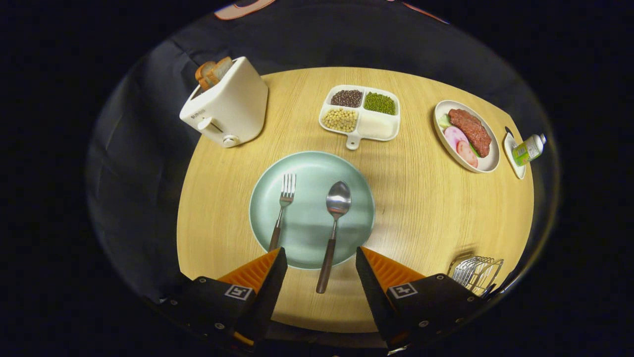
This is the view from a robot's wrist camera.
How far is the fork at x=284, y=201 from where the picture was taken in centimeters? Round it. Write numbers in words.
Twenty-eight centimetres
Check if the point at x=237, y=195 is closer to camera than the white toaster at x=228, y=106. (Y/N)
N
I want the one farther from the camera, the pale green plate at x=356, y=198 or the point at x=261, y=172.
The point at x=261, y=172
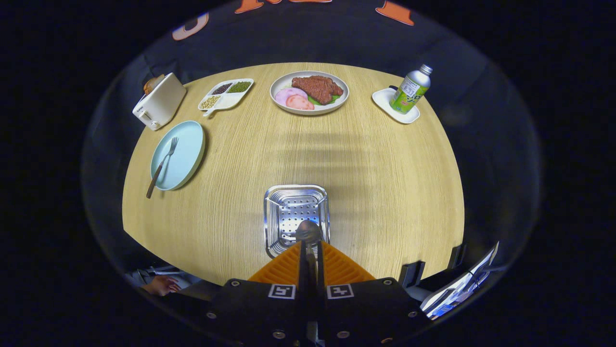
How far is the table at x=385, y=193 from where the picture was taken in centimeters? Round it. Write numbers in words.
Twenty-nine centimetres
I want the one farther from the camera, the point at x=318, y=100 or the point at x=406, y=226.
The point at x=318, y=100
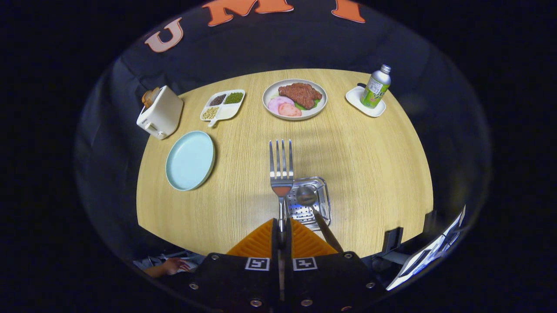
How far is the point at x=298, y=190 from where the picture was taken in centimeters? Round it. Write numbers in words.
Thirty centimetres
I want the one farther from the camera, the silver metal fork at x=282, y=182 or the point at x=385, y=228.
The point at x=385, y=228
